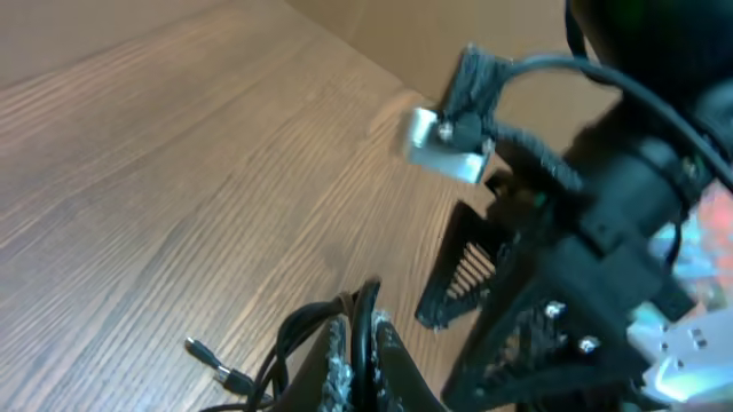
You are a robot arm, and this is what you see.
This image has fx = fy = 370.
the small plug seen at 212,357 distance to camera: 0.366 meters.
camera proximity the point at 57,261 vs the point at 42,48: The point at 57,261.
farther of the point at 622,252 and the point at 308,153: The point at 308,153.
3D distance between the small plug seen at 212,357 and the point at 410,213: 0.363 meters.
